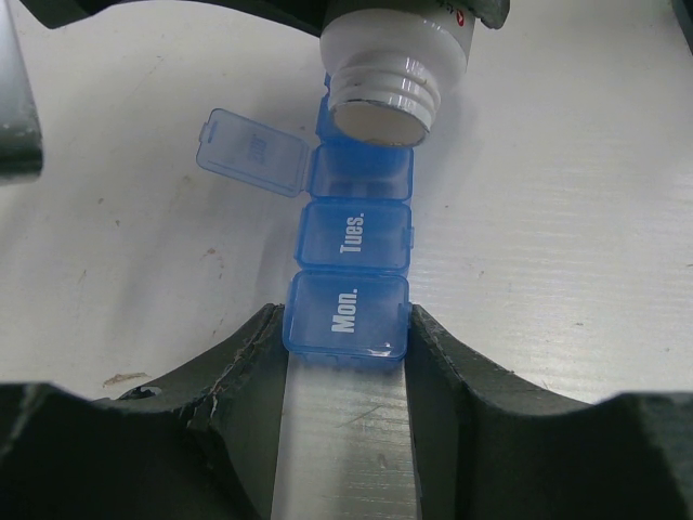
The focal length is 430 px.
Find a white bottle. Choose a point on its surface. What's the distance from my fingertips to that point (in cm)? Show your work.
Where the fingertips would meet: at (347, 315), depth ~ 14.9 cm
White bottle: at (395, 54), depth ~ 12.7 cm
Forward = object depth - fingertip depth = 12.7 - 14.9 = -2.2 cm
Right of the fingertips ~ 1.5 cm
Down from the fingertips ~ -8.1 cm
Distance = sqrt(forward**2 + right**2 + down**2) = sqrt((-2.2)**2 + 1.5**2 + (-8.1)**2) = 8.5 cm
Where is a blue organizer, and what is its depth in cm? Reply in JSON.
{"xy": [348, 303], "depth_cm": 13.4}
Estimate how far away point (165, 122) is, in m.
0.21
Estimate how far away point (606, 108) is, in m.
0.19
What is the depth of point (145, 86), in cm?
22.6
